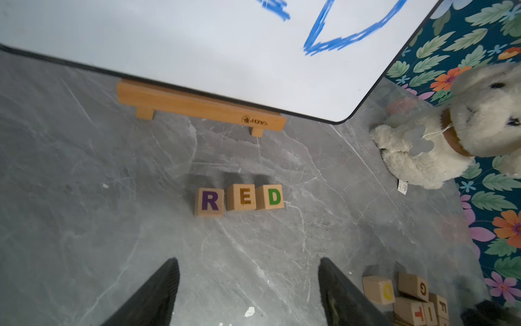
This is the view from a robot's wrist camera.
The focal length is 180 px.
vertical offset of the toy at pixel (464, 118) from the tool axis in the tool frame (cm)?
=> 2.1 centimetres up
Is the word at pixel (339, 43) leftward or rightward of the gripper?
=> right
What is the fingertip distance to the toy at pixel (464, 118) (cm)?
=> 39.0 centimetres
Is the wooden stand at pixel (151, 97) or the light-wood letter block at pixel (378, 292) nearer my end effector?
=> the wooden stand
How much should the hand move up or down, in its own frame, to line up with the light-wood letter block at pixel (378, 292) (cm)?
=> 19.8 centimetres down
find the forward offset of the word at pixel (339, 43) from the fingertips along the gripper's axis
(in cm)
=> 18.3 centimetres
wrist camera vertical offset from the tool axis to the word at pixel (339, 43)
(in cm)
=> 10.9 centimetres up
